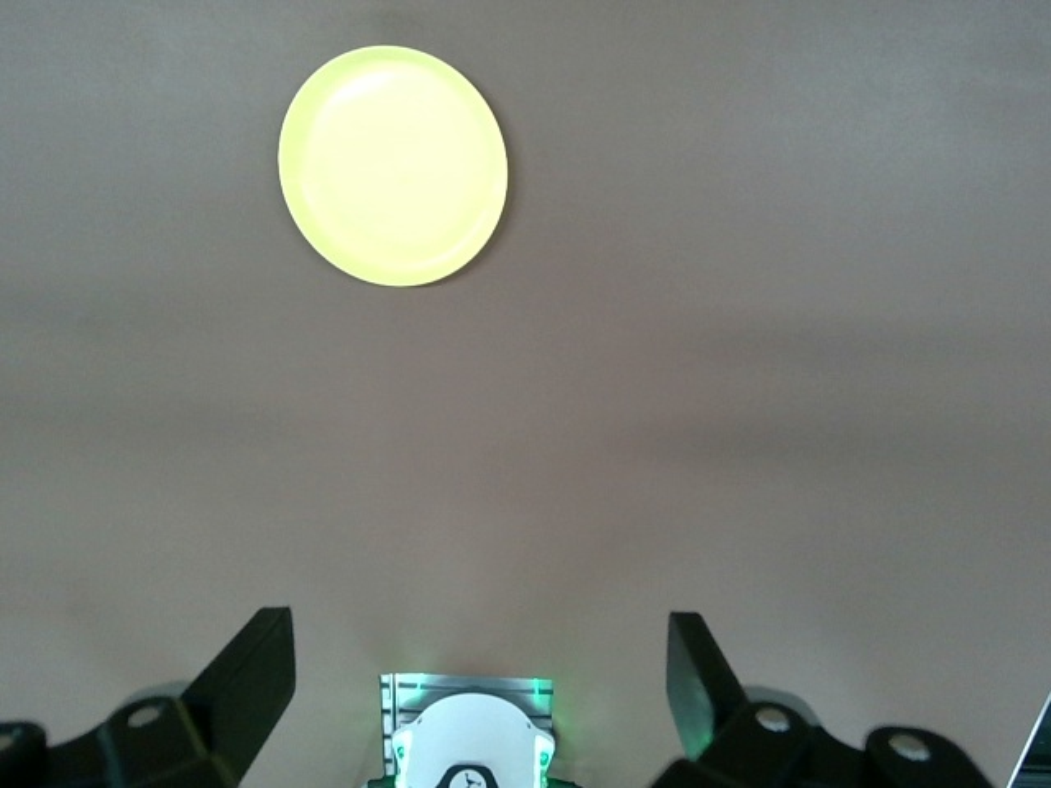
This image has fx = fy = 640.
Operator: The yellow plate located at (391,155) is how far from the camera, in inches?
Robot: Depth: 20.6 inches.
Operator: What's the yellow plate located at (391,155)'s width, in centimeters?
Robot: Something like 18.5 centimeters.
